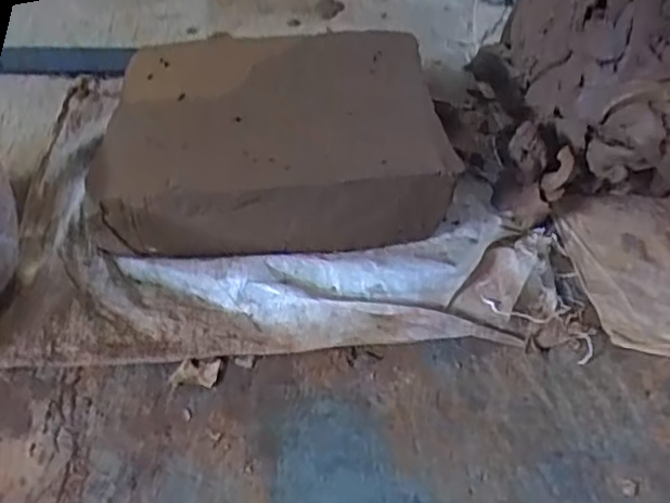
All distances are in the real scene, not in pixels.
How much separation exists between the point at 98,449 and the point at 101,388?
54 mm

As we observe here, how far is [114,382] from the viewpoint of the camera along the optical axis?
562 mm

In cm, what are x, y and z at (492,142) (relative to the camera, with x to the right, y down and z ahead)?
(18.3, -12.6, 79.1)

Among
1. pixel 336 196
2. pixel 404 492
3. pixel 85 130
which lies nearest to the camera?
pixel 404 492

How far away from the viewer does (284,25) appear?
39.59 inches

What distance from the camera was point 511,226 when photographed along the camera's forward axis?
0.71 meters

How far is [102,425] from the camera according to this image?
0.54 meters

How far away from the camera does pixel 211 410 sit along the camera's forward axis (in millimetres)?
553

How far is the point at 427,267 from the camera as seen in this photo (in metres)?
0.64

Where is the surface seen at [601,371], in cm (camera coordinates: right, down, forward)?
(23.3, 10.5, 59.7)

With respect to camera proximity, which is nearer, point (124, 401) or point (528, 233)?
point (124, 401)

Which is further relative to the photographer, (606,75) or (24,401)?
(606,75)

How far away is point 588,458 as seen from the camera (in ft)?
1.77

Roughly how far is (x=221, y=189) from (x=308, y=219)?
85 mm

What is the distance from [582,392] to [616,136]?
261mm

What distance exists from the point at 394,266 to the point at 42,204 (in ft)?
1.19

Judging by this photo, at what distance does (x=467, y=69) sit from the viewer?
3.113ft

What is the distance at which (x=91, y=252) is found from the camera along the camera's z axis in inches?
25.54

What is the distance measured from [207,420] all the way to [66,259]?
0.22 meters

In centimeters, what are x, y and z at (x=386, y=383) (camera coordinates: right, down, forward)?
(4.4, 11.2, 57.9)

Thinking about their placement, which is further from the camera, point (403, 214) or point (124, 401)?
point (403, 214)

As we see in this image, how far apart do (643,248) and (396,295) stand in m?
0.28

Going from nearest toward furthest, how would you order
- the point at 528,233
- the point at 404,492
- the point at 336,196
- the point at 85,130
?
the point at 404,492 → the point at 336,196 → the point at 528,233 → the point at 85,130
